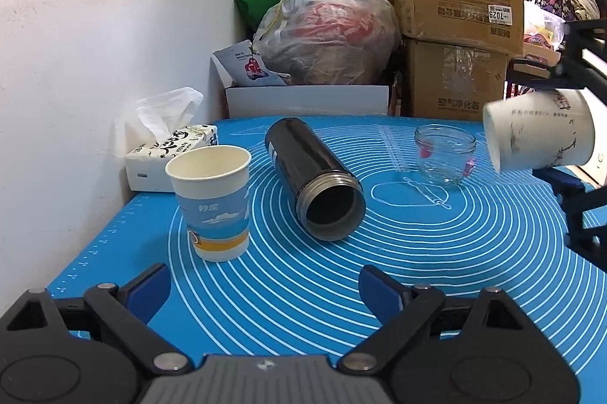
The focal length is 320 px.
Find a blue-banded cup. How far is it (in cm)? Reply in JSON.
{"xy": [214, 204], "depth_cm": 24.5}
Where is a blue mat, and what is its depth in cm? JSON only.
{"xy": [416, 254], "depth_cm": 26.0}
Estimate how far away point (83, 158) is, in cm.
32.9
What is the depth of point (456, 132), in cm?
37.2
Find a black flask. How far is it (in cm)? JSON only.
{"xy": [314, 177], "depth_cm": 27.3}
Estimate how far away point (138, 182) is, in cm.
40.2
